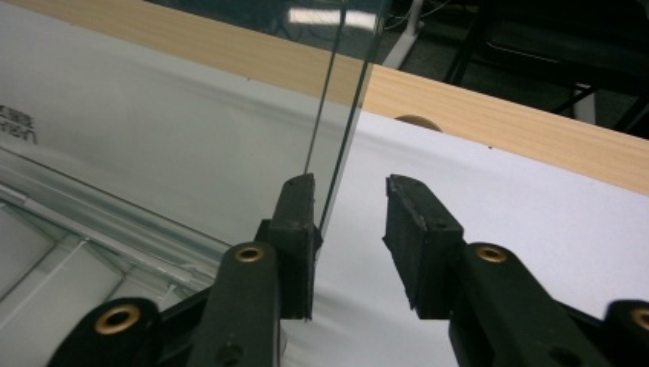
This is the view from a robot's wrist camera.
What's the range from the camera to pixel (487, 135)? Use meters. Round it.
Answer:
Approximately 0.29 meters.
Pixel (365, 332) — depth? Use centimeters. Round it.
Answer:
Approximately 17 centimeters.
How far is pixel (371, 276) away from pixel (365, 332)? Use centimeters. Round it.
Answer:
Approximately 3 centimeters.
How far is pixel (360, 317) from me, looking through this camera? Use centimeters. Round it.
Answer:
Approximately 17 centimeters.
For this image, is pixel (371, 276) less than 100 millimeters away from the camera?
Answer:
No.
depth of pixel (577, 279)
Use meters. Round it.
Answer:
Approximately 0.19 meters.
